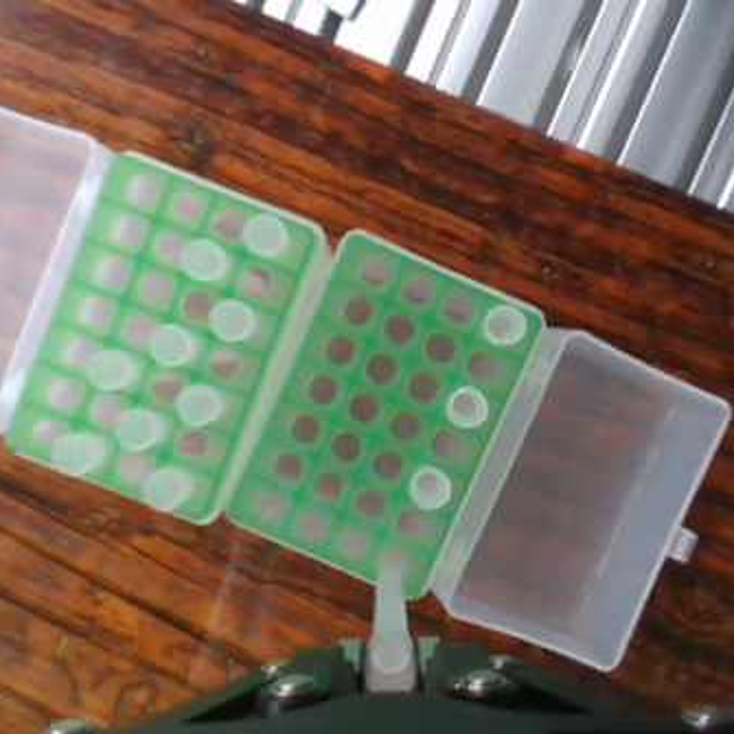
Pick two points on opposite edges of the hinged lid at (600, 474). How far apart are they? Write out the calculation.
Physical span ≈ 14.9 cm
Edges: (526, 638), (650, 367)
Span in pixels = √((650 − 526)² + (638 − 367)²) = 298 px
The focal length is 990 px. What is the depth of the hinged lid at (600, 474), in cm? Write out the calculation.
Distance from the camera = focal length × physical span / span in pixels = 990 × 14.9 / 298 = 49.5 cm
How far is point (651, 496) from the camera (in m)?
0.47
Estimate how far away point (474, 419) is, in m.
0.37
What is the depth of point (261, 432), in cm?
37.4
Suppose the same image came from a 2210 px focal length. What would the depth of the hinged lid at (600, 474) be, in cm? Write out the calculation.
Distance from the camera = focal length × physical span / span in pixels = 2210 × 14.9 / 298 = 110.5 cm
